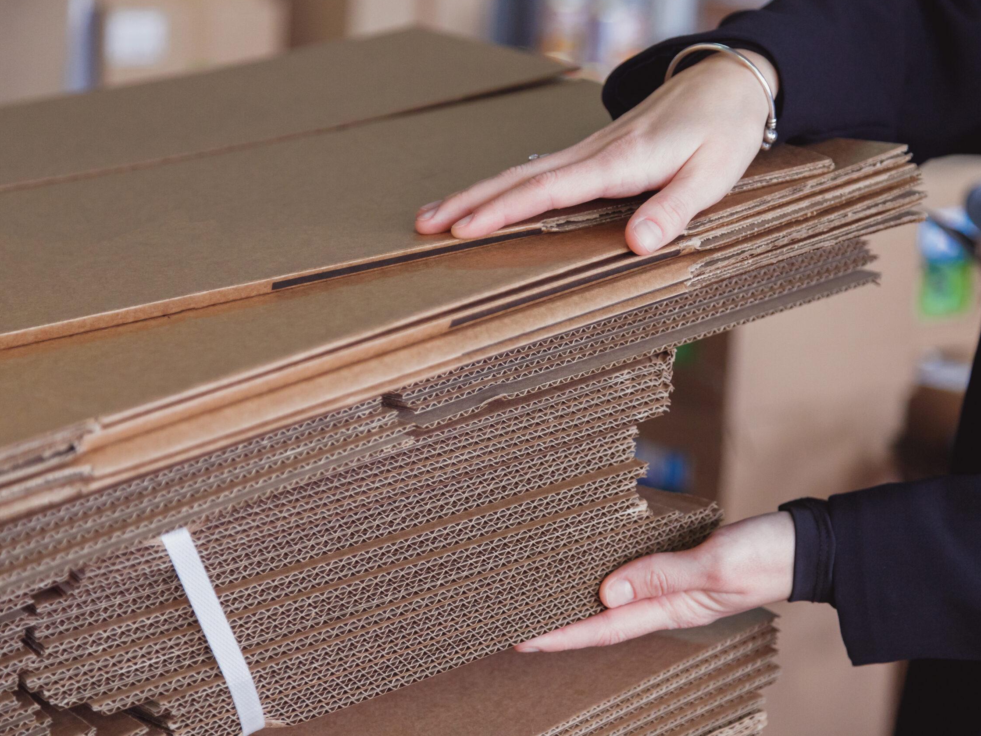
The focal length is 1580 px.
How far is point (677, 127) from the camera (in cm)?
74.2
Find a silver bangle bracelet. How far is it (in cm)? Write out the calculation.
Location: (748, 65)
Edges: (691, 44), (775, 118)
Apparent span = √((775 − 691)² + (118 − 44)²) = 112 px
Actual span ≈ 5.6 cm
Depth = focal length × actual span / apparent span = 1580 × 5.6 / 112 = 79.0 cm
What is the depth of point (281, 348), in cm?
63.1
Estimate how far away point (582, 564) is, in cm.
76.3
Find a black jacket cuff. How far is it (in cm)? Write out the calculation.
Location: (812, 551)
Edges: (808, 497), (817, 602)
Apparent span = √((817 − 808)² + (602 − 497)²) = 105 px
Actual span ≈ 5.1 cm
Depth = focal length × actual span / apparent span = 1580 × 5.1 / 105 = 76.7 cm
